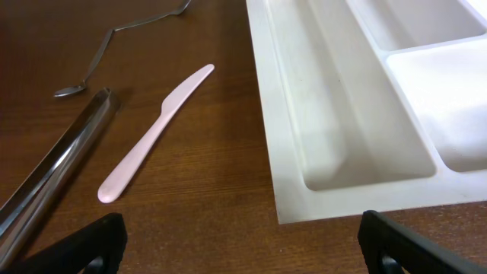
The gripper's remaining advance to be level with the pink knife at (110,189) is 10.2 cm.
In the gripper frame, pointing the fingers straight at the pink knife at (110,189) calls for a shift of 11.7 cm to the left and 6.3 cm down.
